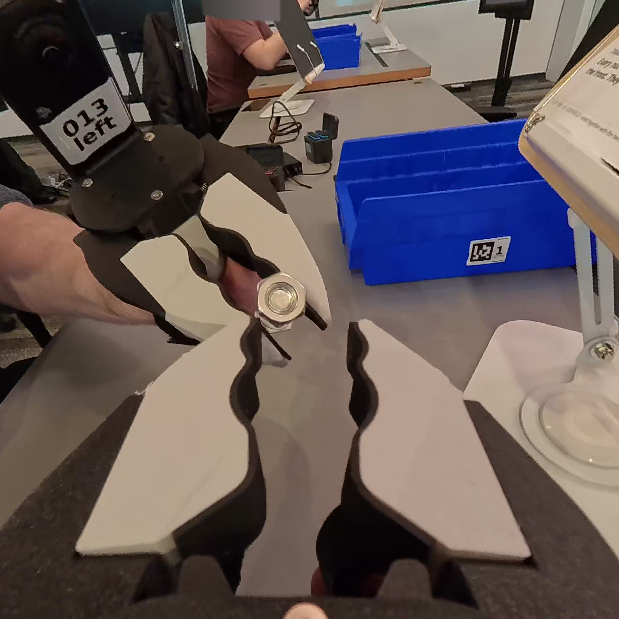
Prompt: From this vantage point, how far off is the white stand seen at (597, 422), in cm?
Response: 26.7 centimeters or so.

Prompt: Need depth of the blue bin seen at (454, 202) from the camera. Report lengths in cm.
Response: 39.0 centimeters, roughly.

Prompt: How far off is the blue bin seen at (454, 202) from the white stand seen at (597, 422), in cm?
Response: 22.3 centimeters or so.

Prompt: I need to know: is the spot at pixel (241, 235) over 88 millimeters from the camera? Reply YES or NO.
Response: YES

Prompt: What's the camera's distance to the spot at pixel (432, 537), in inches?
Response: Somewhere near 2.4 inches.

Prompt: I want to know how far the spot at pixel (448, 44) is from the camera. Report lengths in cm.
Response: It's about 456.2 centimeters away.

